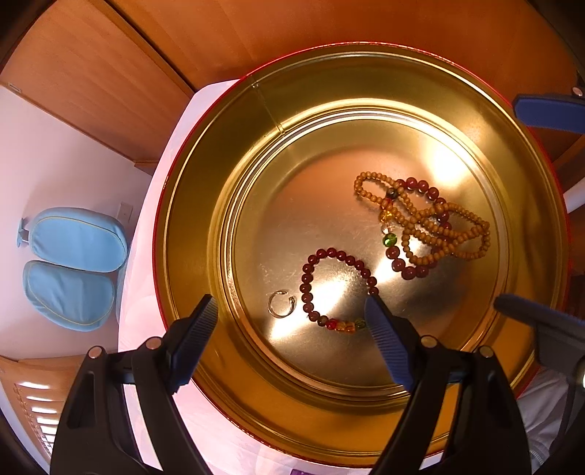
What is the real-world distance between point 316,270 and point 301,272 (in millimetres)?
12

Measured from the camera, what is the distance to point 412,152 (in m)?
0.16

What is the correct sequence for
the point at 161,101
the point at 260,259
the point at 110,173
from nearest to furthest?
the point at 260,259, the point at 161,101, the point at 110,173

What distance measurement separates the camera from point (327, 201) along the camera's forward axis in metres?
0.17

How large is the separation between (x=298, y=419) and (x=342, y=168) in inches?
7.44

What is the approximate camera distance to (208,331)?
0.317 ft

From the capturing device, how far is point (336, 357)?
151mm

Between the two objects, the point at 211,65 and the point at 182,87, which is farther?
the point at 182,87

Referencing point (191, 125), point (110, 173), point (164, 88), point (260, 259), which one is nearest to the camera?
point (260, 259)

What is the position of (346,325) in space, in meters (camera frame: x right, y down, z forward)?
(0.041, 0.064, 0.153)

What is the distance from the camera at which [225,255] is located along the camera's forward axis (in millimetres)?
185

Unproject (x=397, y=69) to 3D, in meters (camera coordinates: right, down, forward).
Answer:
(0.085, -0.133, 0.123)

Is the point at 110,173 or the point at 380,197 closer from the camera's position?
the point at 380,197

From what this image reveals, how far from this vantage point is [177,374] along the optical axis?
2.53 inches

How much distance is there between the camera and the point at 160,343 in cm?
7.0

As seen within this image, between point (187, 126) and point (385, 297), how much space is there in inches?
11.94

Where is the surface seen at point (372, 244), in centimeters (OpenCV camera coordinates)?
(6.1, 0.4, 16.0)

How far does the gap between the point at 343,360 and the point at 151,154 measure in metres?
0.94

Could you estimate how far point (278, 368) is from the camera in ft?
0.52

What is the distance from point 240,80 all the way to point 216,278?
0.514 feet

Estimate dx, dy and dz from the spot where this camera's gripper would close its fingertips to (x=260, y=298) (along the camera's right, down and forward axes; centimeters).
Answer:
(-2.4, 1.3, 4.5)

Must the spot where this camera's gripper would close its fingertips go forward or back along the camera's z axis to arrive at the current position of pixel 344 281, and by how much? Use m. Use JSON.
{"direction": "forward", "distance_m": 0.030}

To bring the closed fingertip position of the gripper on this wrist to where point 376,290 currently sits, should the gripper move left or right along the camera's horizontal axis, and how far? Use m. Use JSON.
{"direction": "right", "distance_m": 0.063}

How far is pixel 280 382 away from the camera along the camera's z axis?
0.15m

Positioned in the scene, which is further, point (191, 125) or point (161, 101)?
point (161, 101)

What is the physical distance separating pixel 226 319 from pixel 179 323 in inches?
3.42

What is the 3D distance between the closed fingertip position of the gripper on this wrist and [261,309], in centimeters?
5.3
